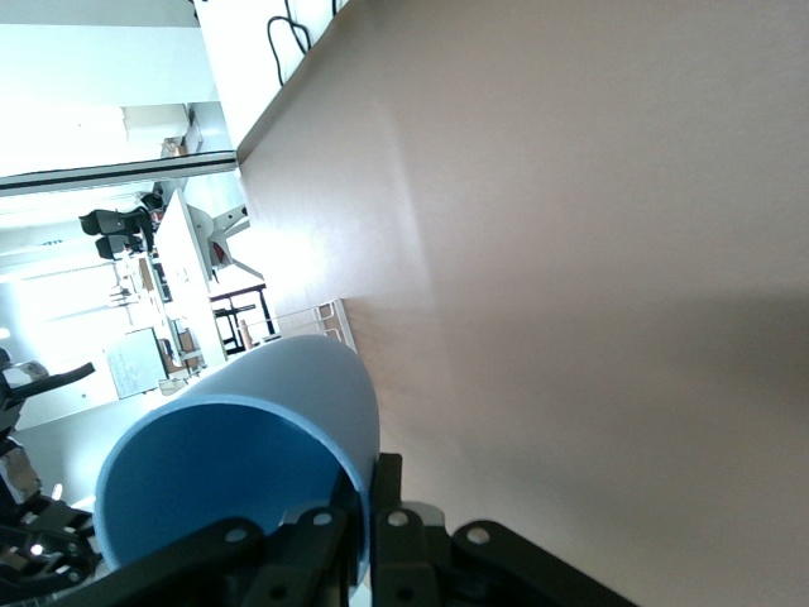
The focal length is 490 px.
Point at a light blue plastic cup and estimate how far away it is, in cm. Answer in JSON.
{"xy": [257, 443], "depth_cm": 21.7}
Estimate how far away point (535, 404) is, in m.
0.541
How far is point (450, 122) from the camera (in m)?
0.535
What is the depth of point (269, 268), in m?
1.257
